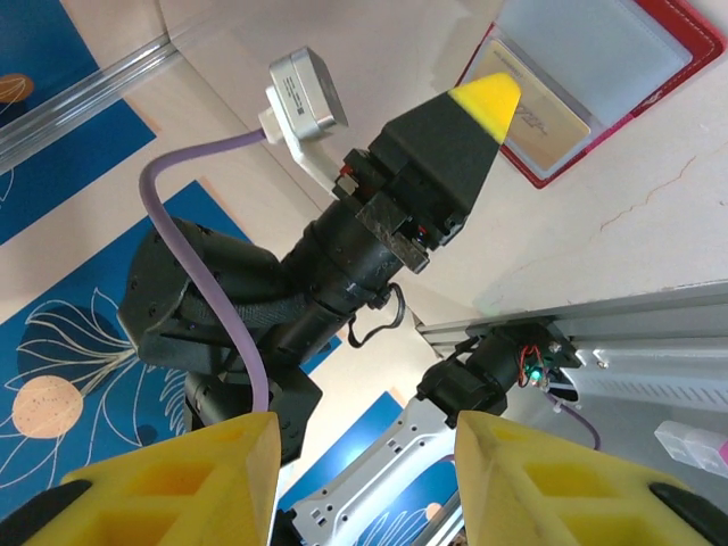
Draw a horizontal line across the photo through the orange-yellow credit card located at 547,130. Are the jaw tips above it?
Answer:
no
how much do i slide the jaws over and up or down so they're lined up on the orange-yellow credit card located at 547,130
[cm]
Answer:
12 centimeters to the right / 2 centimeters up
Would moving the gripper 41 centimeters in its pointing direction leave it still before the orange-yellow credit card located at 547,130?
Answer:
no
